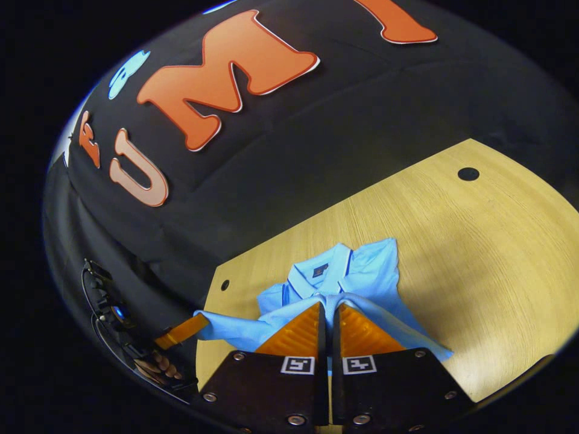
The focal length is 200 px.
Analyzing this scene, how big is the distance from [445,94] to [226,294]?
0.910 metres

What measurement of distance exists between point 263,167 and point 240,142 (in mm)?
88

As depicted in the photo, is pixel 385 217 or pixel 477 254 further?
pixel 385 217

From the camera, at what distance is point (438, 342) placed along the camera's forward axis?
5.69 inches

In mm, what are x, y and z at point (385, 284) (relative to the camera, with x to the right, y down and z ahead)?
(149, 125, 266)

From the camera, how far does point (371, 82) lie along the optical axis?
27.0 centimetres

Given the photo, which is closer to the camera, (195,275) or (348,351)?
(348,351)

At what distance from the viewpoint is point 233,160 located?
1.404 ft

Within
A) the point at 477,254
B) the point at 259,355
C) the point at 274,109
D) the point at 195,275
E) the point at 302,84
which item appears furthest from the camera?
the point at 195,275

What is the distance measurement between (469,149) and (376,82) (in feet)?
1.072

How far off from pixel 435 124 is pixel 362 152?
214 mm

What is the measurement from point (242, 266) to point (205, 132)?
0.496 m

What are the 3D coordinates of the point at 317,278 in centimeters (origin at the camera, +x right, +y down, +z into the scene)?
(5.6, 14.6, 38.6)

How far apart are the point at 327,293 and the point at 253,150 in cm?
37.3

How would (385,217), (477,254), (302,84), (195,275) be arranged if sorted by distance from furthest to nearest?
1. (195,275)
2. (385,217)
3. (302,84)
4. (477,254)

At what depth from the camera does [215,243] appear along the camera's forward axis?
0.684 metres

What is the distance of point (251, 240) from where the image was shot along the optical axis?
0.665m

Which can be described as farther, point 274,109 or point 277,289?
point 277,289

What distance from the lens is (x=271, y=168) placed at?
45.0cm

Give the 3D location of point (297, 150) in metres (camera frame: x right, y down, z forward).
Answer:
(0.014, -0.169, 0.410)

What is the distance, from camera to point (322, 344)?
8.2 cm

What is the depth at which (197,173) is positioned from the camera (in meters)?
0.454

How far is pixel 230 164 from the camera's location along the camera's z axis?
0.436 meters
